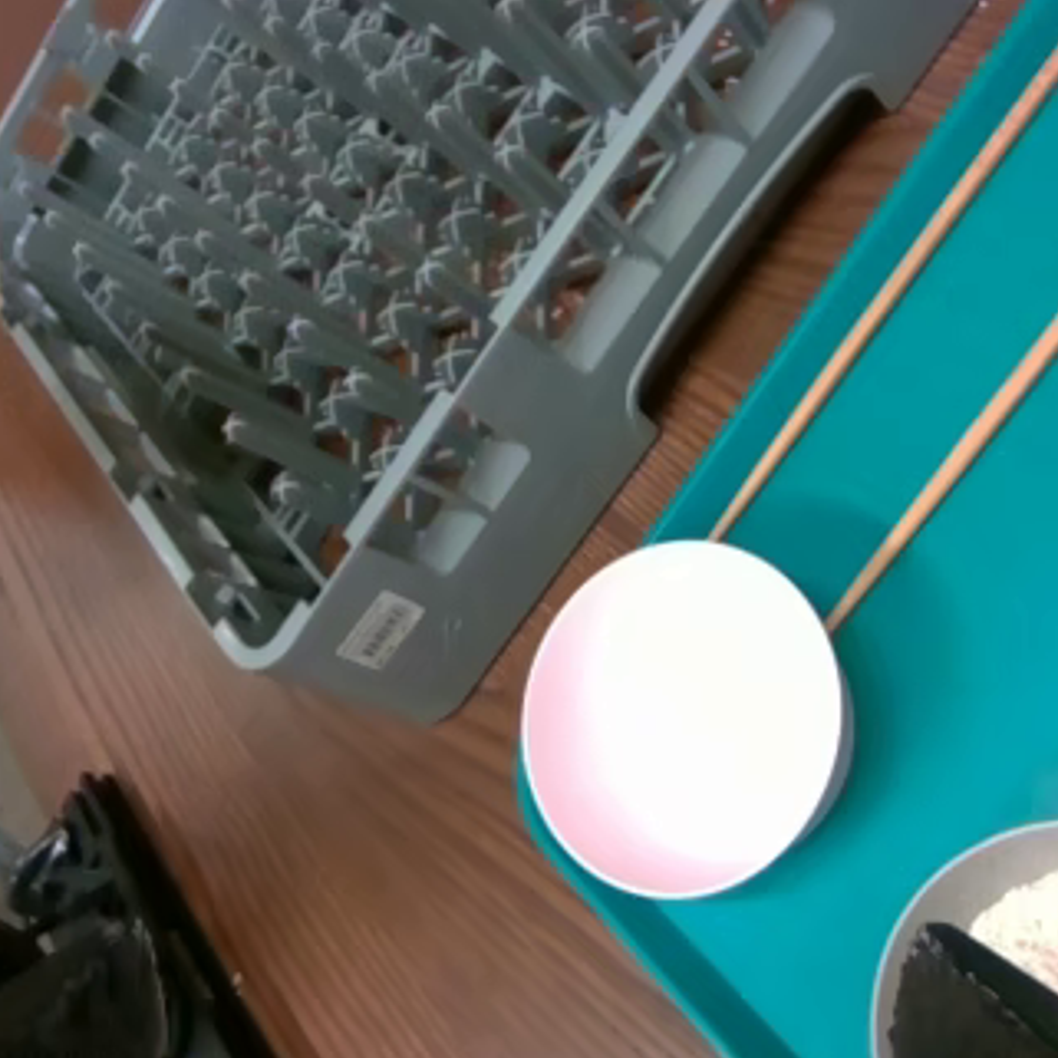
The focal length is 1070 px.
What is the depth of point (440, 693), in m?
0.46
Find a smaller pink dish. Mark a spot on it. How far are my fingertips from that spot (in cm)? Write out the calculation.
Where the fingertips would meet: at (518, 978), depth ≈ 9.5 cm
Smaller pink dish: at (687, 706), depth ≈ 39.2 cm
Ahead = object depth − fingertip depth = 39.2 − 9.5 = 29.7 cm
Right of the fingertips ≈ 6.1 cm
Down from the fingertips ≈ 1.0 cm
Distance = √(ahead² + right² + down²) = √(29.7² + 6.1² + 1.0²) = 30.3 cm
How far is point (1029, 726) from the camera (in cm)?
33.7
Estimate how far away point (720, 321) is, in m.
0.44
